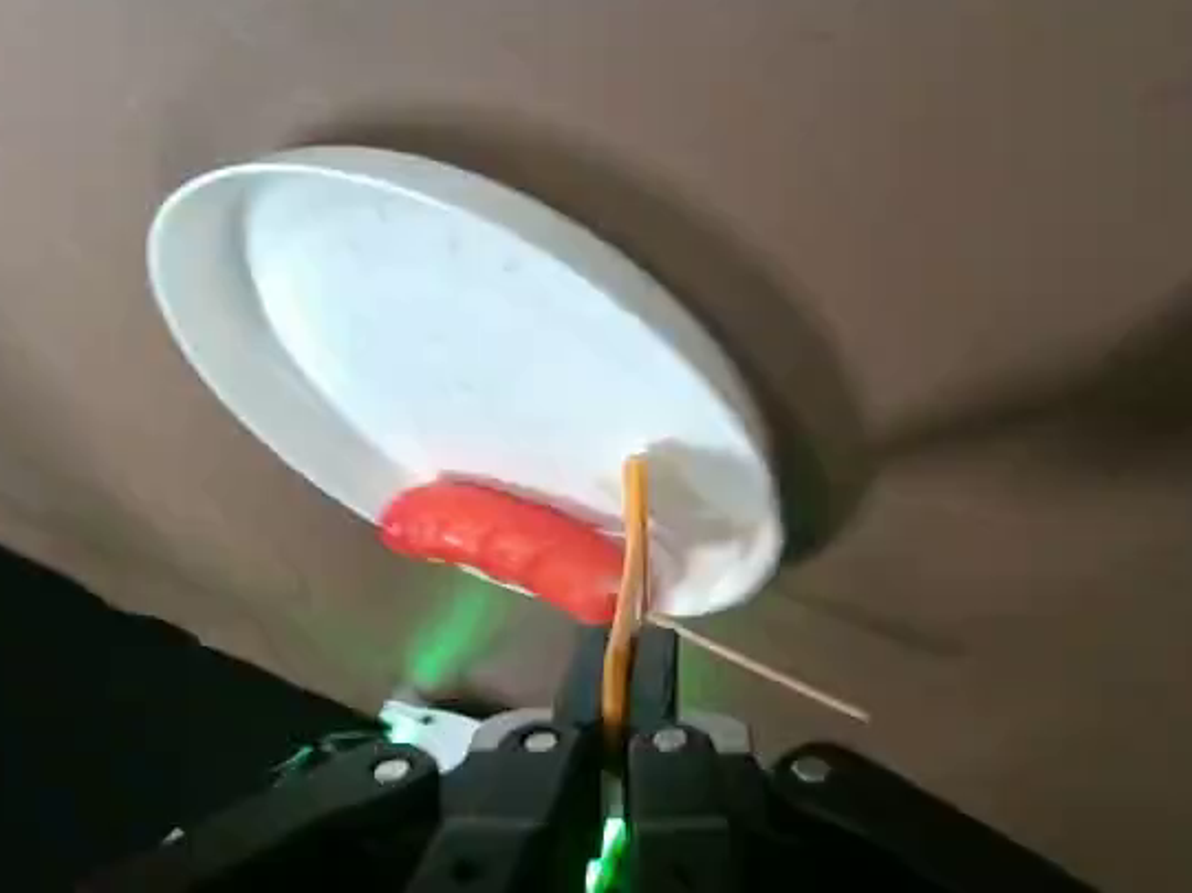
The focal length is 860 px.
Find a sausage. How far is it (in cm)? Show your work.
Location: (499, 539)
Endpoints: (489, 581), (521, 496)
Size in the image = sqrt((521 - 489)**2 + (581 - 496)**2) = 91 px
Real size ~ 2.9 cm
Depth = focal length * real size / size in the image = 860 * 2.9 / 91 = 27.4 cm
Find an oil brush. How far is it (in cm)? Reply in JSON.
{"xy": [626, 576], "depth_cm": 16.8}
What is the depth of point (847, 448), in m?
0.207
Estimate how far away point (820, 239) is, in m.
0.163
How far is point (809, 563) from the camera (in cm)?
25.4
